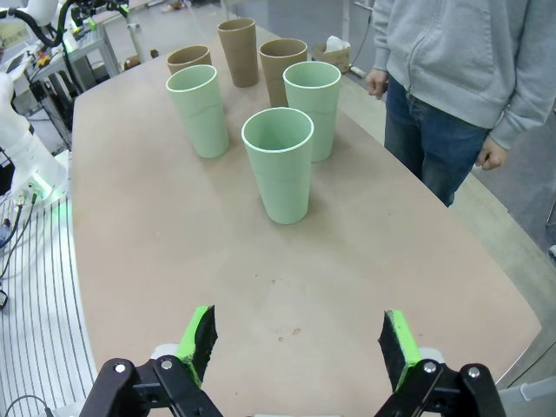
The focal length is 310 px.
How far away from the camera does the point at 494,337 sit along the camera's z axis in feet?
1.106

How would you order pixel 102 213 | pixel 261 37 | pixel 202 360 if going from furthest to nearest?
pixel 261 37 > pixel 102 213 > pixel 202 360

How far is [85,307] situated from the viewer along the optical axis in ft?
1.402

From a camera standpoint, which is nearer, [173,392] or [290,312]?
[173,392]

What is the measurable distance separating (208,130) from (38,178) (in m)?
0.625

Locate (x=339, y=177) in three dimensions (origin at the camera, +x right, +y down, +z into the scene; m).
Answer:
(0.105, -0.073, 0.526)

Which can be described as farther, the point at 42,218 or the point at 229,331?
the point at 42,218

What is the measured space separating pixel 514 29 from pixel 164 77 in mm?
904

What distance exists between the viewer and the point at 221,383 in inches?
13.88

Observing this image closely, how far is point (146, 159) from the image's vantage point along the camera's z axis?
2.005 ft

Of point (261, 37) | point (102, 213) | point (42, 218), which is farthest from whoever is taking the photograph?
point (261, 37)

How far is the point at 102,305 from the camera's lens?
42.9 cm

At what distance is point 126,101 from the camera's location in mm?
774

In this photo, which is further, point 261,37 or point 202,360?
point 261,37

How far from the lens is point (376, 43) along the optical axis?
29.96 inches

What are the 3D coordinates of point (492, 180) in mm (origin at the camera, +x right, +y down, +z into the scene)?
(1365, -252, 1652)

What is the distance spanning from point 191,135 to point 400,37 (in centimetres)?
52.3

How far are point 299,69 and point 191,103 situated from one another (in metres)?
0.185

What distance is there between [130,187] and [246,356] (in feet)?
1.308

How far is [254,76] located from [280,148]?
1.239 ft

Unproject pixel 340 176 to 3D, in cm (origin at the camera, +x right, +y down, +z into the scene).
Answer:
(10.9, -7.4, 52.8)

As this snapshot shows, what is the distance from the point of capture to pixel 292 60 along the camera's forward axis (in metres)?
0.490

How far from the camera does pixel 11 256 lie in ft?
2.212
